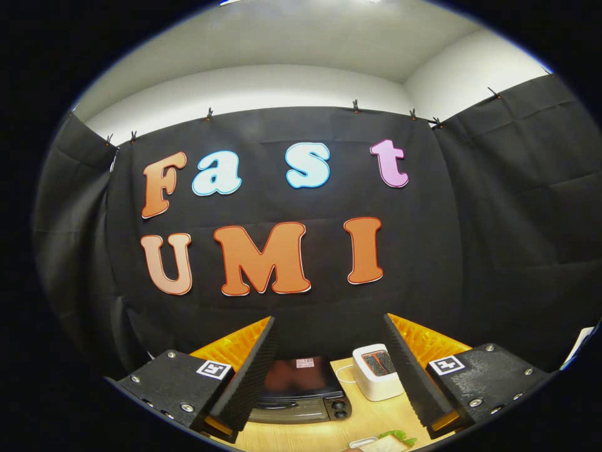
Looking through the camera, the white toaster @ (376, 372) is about 355 mm away.
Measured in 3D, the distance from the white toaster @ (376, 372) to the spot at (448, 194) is 964 mm.
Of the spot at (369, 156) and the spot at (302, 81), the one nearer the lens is the spot at (369, 156).
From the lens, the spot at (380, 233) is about 778 mm away.
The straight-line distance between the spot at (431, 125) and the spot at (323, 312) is 1375 mm.
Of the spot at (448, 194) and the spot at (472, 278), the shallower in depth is the spot at (472, 278).
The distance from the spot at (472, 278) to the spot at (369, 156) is 846 mm.
